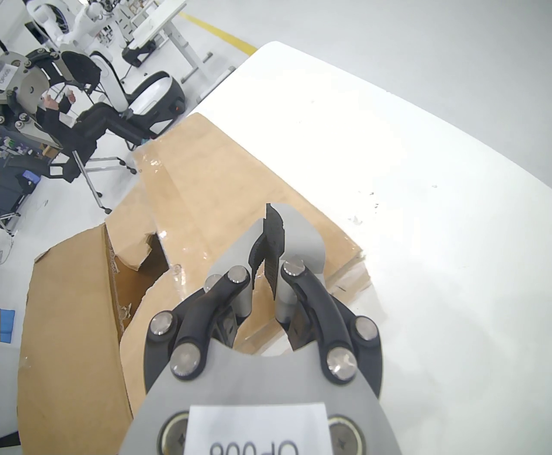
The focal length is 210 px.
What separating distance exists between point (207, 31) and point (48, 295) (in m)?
3.35

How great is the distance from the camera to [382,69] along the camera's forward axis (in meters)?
1.15

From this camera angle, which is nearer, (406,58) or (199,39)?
(406,58)

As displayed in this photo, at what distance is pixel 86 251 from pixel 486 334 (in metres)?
0.51

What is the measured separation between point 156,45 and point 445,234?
452.5 centimetres

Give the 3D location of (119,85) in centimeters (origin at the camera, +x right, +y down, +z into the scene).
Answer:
(-130.6, -116.0, 171.9)

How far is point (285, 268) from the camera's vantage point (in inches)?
3.31

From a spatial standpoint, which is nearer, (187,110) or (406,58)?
(406,58)

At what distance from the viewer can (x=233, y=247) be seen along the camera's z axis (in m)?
0.10

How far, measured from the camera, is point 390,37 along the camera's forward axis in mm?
1206

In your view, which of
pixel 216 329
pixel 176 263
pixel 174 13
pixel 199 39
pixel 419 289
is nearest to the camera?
pixel 216 329

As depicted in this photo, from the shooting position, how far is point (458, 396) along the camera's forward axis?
181 mm

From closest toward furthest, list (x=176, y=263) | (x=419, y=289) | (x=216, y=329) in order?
(x=216, y=329), (x=176, y=263), (x=419, y=289)

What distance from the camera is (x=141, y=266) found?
314mm

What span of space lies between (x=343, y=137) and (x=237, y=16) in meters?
2.99

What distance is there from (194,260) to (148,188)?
0.418 feet

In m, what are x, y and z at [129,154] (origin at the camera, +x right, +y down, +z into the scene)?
(-1.526, -0.700, 2.217)

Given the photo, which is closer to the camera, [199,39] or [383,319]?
[383,319]

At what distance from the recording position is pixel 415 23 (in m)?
1.16

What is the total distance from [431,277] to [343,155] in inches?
8.69

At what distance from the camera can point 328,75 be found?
0.44m

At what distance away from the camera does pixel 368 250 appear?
0.906 feet

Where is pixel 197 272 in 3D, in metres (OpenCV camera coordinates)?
(-0.061, 0.046, 0.175)
